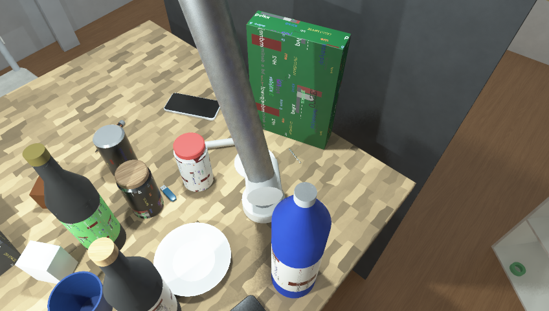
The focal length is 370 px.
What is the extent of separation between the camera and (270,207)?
77.5cm

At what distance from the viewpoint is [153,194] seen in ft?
2.446

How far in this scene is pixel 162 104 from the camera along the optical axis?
1007mm

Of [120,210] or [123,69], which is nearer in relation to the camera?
[120,210]

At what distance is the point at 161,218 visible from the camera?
0.795m

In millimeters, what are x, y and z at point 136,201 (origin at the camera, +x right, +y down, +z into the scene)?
(-276, 93, 731)

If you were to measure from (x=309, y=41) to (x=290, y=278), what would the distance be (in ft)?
1.419

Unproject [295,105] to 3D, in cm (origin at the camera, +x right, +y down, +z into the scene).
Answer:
(4.8, -11.5, 83.8)

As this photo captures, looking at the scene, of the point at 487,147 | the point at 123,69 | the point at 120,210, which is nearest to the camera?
the point at 120,210

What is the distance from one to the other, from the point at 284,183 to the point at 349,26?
382mm

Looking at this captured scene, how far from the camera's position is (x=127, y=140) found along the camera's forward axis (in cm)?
80.4

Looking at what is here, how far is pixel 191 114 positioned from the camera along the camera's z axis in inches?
38.35

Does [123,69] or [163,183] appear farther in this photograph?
[123,69]

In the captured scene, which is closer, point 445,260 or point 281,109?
point 281,109

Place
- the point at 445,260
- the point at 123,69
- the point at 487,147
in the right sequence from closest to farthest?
the point at 123,69, the point at 445,260, the point at 487,147

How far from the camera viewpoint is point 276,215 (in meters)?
0.526

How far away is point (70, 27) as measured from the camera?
239.8cm

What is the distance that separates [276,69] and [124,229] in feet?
1.538

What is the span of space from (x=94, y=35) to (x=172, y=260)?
2.381m

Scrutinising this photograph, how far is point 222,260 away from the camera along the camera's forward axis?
0.726 meters

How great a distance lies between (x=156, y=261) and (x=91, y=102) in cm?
53.4

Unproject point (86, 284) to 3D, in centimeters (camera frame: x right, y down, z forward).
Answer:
(-33.8, 23.1, 65.7)

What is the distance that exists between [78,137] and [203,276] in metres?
0.507
